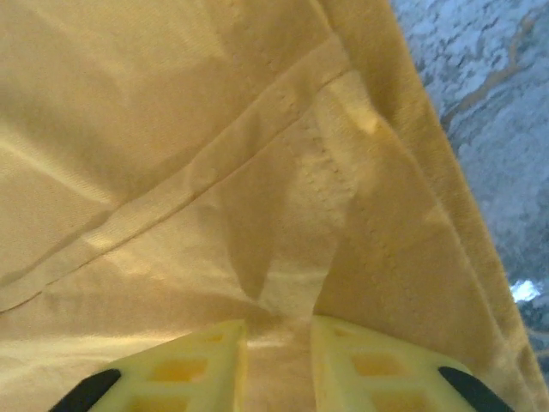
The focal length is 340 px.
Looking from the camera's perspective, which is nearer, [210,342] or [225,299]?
[210,342]

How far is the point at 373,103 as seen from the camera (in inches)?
2.95

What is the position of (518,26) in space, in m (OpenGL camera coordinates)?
(0.046, 0.034, -0.063)

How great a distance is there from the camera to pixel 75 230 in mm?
109

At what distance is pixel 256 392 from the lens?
0.343 feet

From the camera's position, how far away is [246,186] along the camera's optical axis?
0.088 meters

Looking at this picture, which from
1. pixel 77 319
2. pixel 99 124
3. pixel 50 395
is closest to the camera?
pixel 99 124

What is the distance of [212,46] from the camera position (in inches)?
3.22

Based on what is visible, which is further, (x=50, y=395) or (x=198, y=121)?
(x=50, y=395)

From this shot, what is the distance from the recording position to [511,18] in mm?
63

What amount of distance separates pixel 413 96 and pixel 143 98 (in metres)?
0.068

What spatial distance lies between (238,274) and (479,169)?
65 mm

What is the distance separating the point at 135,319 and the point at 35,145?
63 mm

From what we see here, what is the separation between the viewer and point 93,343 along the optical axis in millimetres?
119

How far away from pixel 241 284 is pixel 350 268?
3.1 centimetres

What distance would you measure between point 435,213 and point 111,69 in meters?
0.091

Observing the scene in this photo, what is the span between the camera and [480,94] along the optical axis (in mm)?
68

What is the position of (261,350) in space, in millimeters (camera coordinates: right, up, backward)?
(-4, -43, -99)

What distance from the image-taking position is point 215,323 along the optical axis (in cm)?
10.1

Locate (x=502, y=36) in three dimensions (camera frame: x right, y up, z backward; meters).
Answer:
(0.044, 0.033, -0.065)

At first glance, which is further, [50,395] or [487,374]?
[50,395]

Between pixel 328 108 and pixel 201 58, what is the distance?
0.113 ft

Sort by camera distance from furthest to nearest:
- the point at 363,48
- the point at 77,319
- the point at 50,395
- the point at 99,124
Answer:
the point at 50,395
the point at 77,319
the point at 99,124
the point at 363,48
